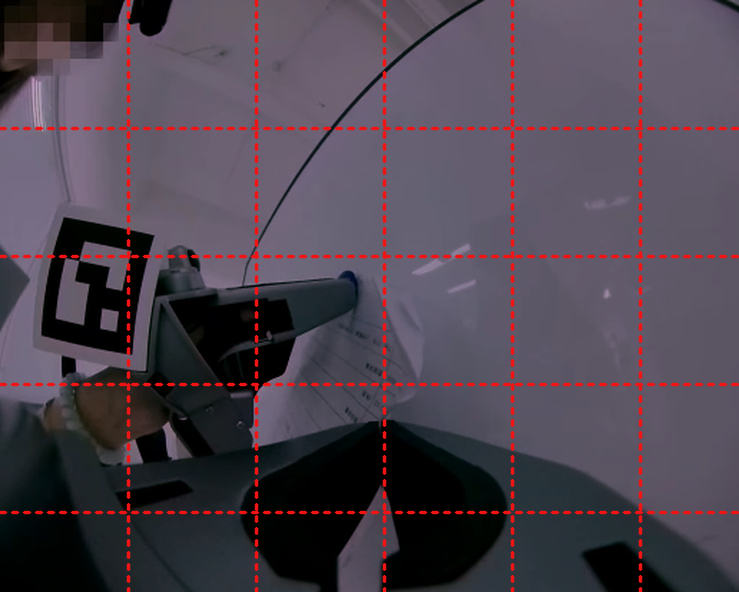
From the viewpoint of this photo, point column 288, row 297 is 0.131 m away.
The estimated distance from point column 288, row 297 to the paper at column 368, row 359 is 0.067 m.
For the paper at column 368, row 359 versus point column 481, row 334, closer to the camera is point column 481, row 334.
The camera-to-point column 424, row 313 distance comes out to 0.129 m.
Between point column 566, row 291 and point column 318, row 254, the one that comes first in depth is point column 566, row 291.
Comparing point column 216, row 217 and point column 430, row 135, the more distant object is point column 216, row 217.
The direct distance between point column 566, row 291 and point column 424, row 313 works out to 0.077 m.
